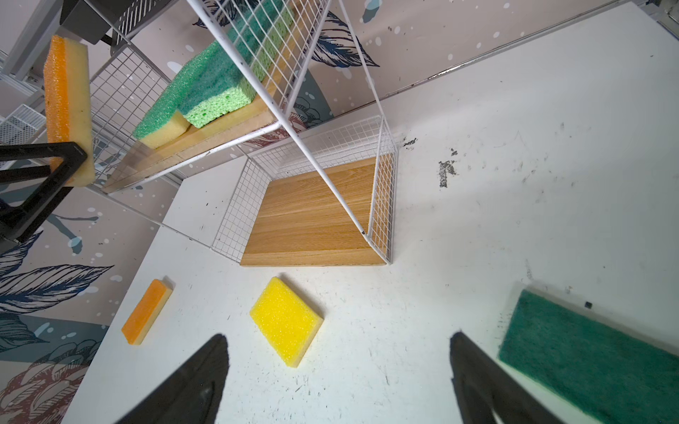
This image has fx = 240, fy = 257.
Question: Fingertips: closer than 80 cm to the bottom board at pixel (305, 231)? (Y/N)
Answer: Y.

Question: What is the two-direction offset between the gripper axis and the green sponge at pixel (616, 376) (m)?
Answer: Right 0.217 m, down 0.104 m.

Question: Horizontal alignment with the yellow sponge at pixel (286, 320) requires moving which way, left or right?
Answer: Left.

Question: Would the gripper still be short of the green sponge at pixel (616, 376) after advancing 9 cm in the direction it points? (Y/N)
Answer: N.

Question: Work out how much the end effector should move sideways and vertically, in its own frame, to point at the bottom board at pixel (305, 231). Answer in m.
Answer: Left 0.054 m, down 0.136 m.

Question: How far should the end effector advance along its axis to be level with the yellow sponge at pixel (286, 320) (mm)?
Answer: 180 mm.

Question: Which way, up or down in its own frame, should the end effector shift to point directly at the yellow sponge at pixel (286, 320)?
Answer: Down.

